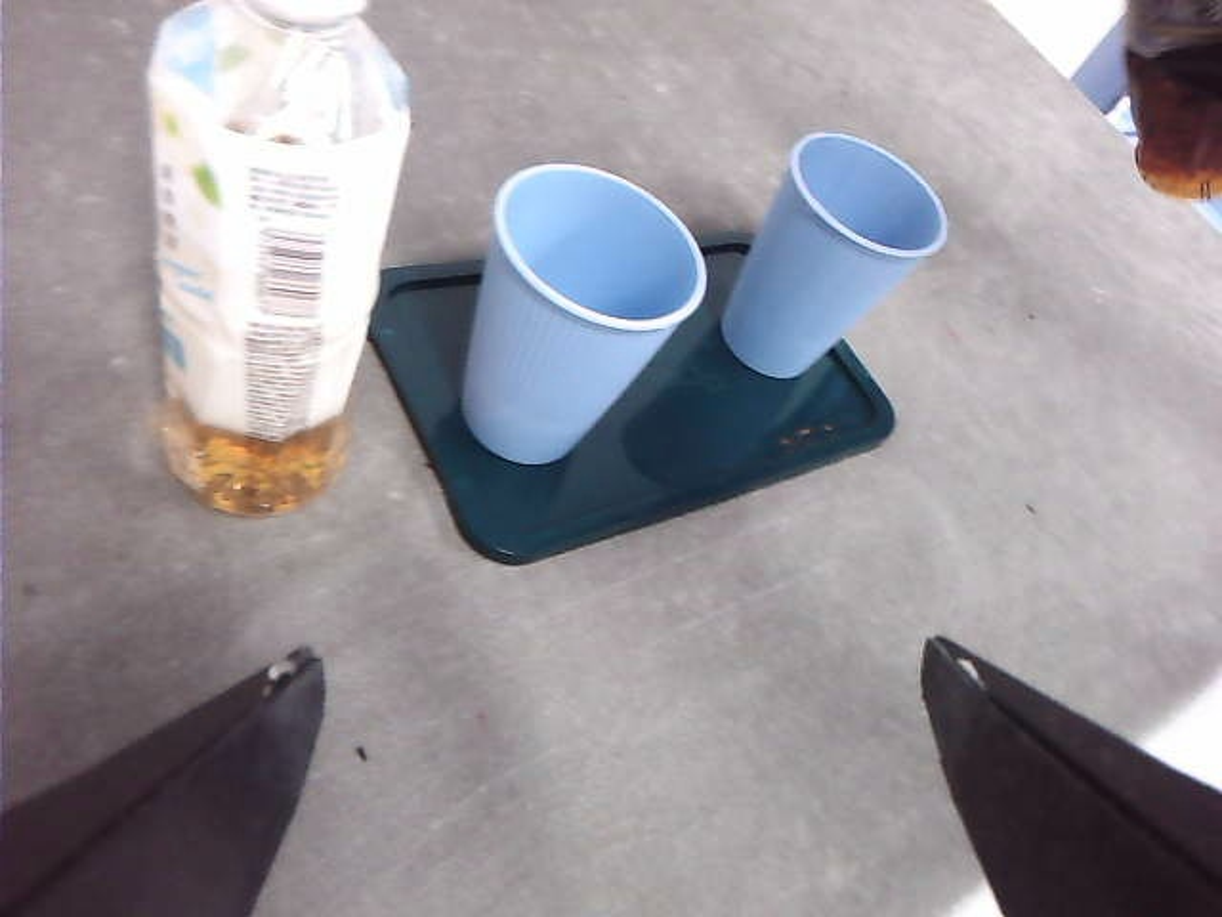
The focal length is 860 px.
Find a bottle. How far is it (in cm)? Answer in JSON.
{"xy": [277, 96], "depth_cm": 20.7}
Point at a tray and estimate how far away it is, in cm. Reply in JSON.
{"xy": [701, 430], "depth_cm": 44.1}
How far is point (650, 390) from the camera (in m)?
0.44
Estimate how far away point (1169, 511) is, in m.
0.55
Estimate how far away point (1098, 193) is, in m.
0.79
